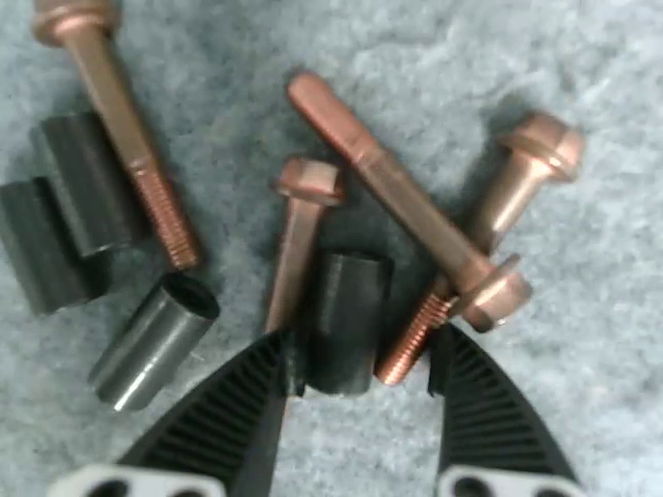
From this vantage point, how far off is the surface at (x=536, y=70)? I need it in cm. 11 cm
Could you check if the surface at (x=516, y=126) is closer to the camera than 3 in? no
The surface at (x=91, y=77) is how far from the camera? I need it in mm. 115 mm
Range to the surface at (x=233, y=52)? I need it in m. 0.12 m
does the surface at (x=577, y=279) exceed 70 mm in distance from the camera yes
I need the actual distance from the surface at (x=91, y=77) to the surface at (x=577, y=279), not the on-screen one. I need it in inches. 5 in
